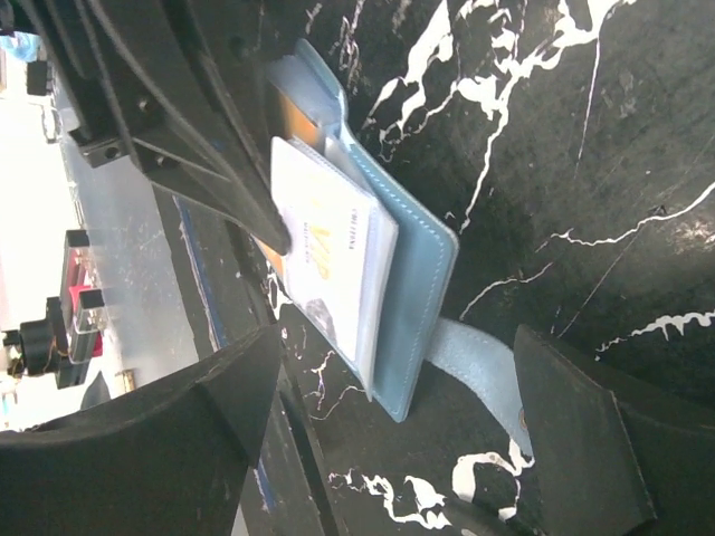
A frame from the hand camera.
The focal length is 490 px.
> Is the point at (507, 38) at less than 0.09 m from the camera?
No
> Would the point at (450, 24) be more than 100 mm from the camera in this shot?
Yes
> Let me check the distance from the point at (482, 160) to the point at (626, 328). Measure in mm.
Close to 70 mm.
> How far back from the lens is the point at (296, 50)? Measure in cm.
About 23.8 cm from the camera.
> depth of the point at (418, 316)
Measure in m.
0.156 m.
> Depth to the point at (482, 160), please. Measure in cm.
Maybe 15.9 cm.
